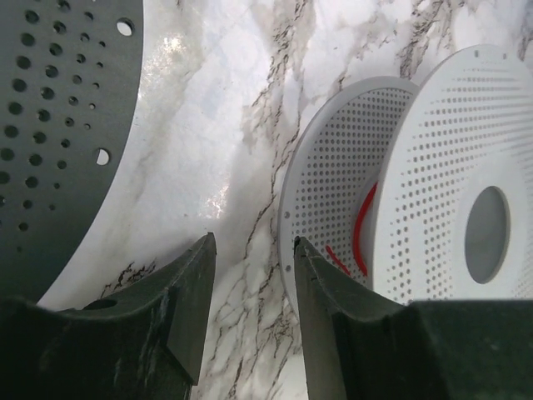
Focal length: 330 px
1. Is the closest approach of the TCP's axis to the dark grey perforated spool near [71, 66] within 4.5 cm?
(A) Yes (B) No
B
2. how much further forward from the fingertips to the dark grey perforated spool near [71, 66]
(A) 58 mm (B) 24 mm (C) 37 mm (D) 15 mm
C
